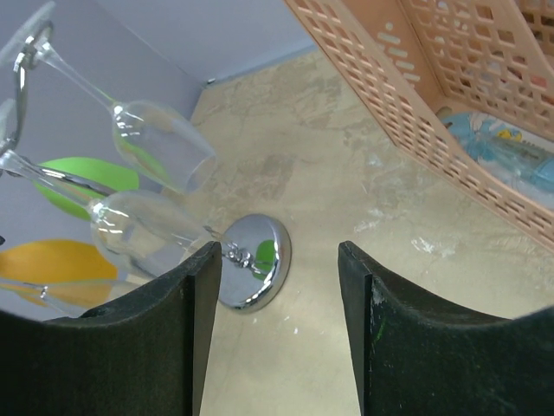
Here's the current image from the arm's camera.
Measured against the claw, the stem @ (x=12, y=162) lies left.
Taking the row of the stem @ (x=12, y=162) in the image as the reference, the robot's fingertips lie below it.
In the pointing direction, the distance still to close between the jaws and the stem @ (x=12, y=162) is 5.2 inches.
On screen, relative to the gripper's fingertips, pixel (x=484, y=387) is lower.
